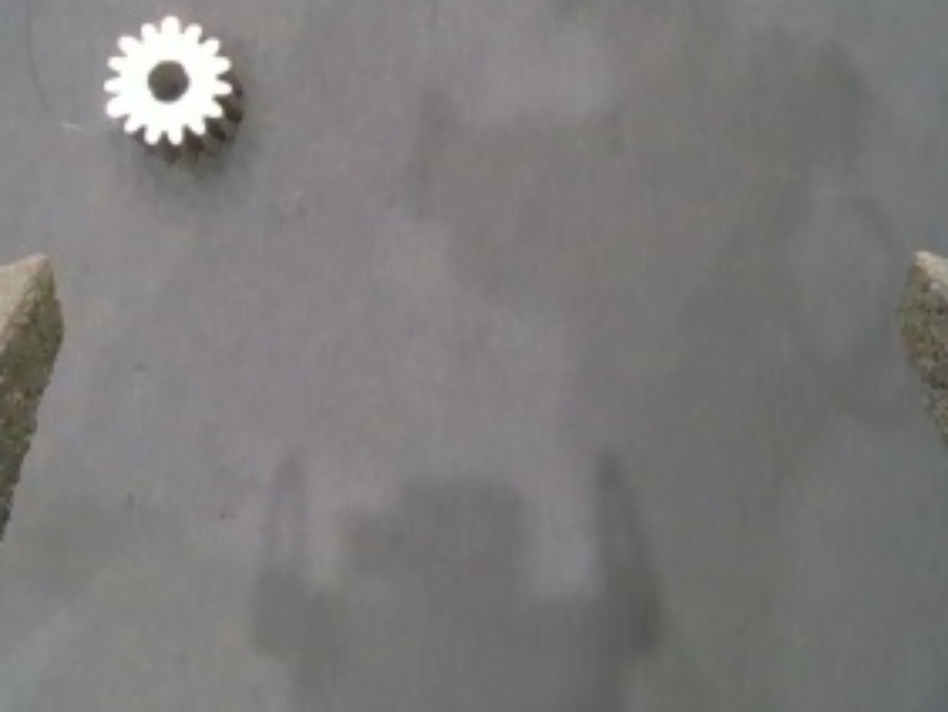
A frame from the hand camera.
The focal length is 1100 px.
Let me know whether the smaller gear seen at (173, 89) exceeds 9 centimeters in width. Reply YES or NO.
NO
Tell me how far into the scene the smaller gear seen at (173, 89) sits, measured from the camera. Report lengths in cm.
37.2 centimeters
